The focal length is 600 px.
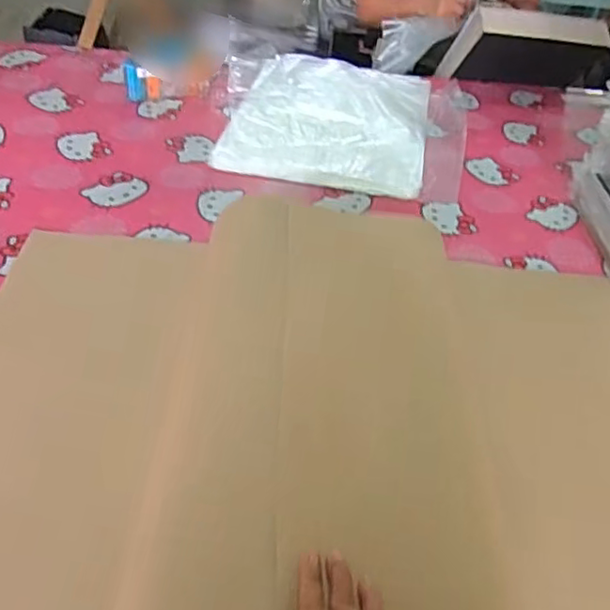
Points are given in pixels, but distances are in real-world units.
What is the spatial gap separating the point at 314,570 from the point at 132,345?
0.313m

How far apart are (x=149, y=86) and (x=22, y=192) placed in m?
0.321

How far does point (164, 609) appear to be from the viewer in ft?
1.358

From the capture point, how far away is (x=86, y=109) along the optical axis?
1021 mm

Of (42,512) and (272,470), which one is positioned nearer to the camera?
(272,470)

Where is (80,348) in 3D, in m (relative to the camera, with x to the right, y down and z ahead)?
(-0.229, 0.044, 0.627)

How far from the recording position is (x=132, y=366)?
2.028 ft

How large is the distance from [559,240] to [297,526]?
0.611m

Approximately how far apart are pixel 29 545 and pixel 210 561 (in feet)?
0.728

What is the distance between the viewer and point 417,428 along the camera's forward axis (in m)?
0.528

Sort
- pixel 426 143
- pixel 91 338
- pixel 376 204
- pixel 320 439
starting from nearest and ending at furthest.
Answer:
pixel 320 439, pixel 91 338, pixel 376 204, pixel 426 143

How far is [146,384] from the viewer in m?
0.590

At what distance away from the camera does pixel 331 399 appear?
535 mm

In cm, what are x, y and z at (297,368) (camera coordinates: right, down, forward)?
(-0.7, 5.8, 55.2)

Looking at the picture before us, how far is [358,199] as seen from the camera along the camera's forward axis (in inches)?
34.83

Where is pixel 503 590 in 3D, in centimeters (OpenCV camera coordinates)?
(15.4, 22.2, 46.2)

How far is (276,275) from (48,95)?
0.653 metres

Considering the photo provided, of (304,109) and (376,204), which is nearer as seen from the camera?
(376,204)

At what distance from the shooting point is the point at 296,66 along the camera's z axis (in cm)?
116.2

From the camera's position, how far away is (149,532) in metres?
0.470

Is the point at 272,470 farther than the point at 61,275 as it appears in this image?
No

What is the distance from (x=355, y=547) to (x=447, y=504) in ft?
0.305

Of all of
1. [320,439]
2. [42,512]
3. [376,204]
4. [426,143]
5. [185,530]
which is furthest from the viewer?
[426,143]
